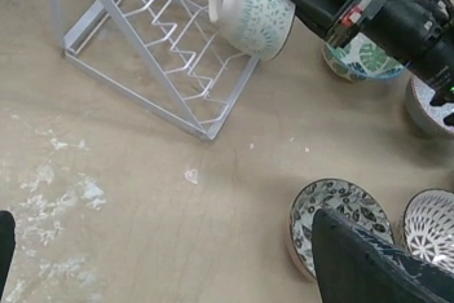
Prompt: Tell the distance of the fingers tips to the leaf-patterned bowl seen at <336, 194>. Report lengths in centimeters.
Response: About 43.0 cm

